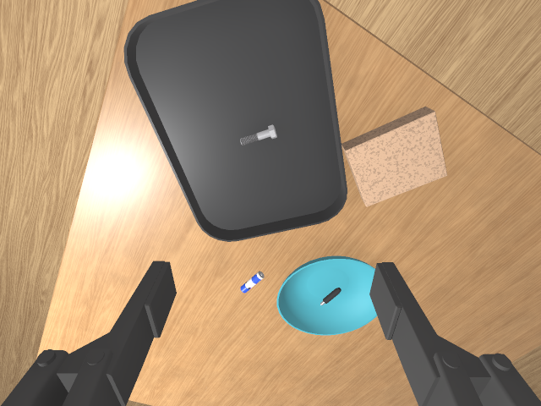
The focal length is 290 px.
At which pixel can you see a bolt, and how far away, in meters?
[259, 135], 0.380 meters

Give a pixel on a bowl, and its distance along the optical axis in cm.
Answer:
(318, 286), 53.9 cm

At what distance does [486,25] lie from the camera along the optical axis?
45.40 inches

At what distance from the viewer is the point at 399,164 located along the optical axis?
391 millimetres

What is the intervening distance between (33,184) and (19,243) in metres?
0.434

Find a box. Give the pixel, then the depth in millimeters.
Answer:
[396,156], 385 millimeters

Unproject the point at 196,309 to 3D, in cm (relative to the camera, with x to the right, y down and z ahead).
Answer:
(-14.4, 20.6, 57.2)

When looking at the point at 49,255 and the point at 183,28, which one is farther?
the point at 49,255

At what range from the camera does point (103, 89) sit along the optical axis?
1252 mm

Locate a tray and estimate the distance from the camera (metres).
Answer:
[236, 95], 0.365 metres

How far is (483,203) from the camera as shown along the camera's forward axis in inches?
17.97

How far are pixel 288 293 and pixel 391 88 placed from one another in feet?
1.195

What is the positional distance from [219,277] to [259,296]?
8.7cm

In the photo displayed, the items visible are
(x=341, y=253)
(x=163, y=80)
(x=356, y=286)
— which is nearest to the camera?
(x=163, y=80)

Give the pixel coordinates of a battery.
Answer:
(252,282)

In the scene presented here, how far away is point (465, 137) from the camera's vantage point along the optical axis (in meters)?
0.401

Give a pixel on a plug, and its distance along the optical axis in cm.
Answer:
[330,296], 53.9 cm

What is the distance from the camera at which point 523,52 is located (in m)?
1.203

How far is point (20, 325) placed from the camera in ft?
6.667

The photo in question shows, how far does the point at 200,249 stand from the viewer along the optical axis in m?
0.495

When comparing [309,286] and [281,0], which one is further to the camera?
[309,286]

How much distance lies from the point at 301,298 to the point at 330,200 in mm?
212

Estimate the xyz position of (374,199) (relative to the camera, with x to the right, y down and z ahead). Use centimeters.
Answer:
(14.8, -0.5, 41.8)
